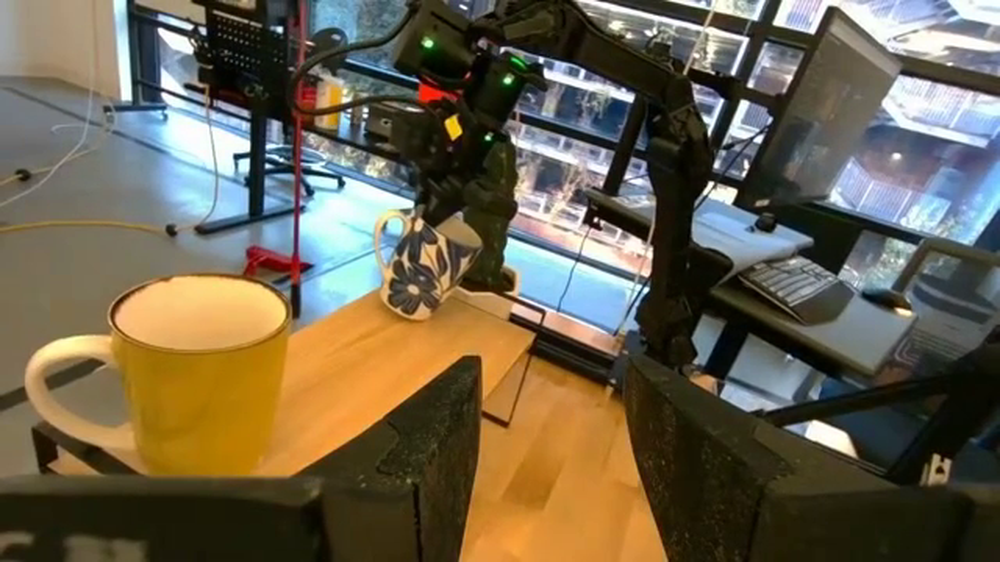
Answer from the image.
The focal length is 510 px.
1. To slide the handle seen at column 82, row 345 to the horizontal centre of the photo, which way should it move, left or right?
right
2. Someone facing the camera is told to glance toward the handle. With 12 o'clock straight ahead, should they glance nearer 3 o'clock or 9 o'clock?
3 o'clock
